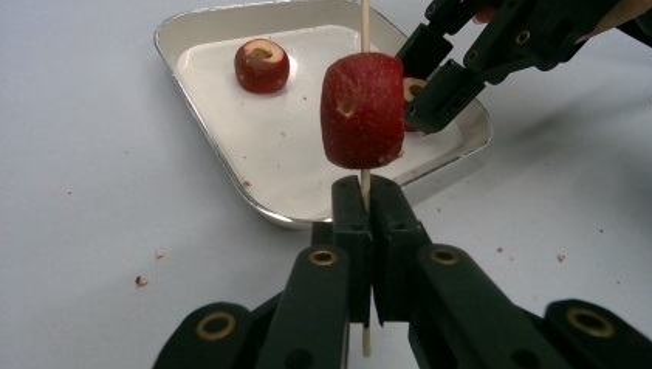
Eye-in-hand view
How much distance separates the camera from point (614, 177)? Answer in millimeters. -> 214 mm
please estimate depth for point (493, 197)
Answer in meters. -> 0.181 m
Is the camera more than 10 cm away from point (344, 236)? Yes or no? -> No
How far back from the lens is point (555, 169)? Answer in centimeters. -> 20.6 cm
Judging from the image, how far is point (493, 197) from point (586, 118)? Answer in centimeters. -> 13.7 cm
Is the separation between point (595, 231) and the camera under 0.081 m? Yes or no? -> No
